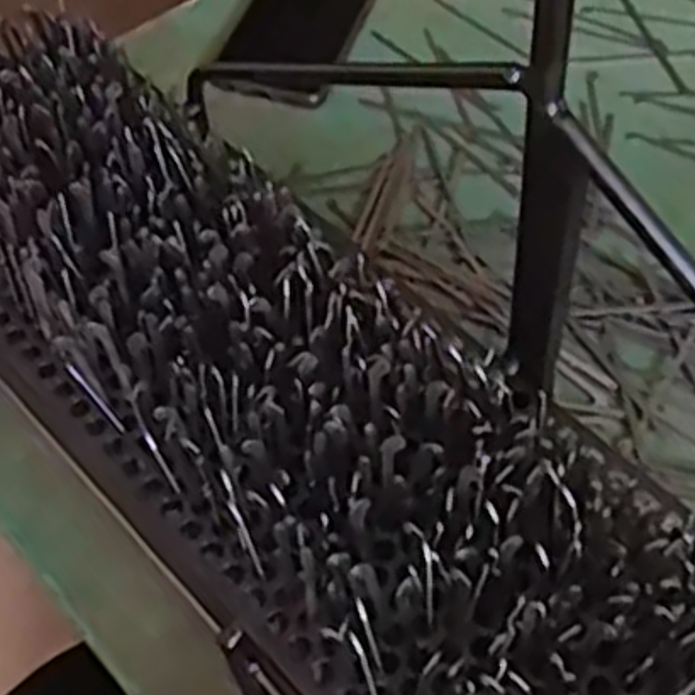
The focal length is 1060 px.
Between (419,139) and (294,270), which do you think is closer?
(294,270)

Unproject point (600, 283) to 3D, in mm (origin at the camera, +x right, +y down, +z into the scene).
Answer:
(133, -34, 557)

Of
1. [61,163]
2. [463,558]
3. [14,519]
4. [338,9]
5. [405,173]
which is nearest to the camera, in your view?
[463,558]

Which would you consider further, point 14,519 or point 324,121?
point 324,121

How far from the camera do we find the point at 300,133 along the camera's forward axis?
2.122 ft

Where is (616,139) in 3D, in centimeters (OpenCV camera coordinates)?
(16.1, -12.5, 63.1)

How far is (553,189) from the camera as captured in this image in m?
0.324

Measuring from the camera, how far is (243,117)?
2.193 feet

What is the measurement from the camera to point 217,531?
387 millimetres

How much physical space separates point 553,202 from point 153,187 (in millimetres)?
171

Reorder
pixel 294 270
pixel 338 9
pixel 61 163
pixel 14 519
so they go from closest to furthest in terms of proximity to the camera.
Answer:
pixel 294 270, pixel 61 163, pixel 14 519, pixel 338 9

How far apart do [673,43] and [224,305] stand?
0.429 m

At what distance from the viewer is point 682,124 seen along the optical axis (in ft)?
2.096

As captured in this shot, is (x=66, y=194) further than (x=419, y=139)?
No

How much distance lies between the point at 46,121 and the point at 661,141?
0.366 metres

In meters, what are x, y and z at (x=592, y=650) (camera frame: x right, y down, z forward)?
(0.078, 0.096, 0.341)

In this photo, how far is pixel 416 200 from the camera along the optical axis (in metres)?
0.599

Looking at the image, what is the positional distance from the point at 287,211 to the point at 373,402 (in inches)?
3.76

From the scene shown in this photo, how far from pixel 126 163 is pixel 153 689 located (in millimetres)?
215

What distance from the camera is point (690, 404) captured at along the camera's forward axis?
51.5 centimetres

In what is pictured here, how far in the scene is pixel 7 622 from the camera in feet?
3.538

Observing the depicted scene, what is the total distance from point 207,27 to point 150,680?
0.425m

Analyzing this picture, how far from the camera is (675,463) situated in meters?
0.495
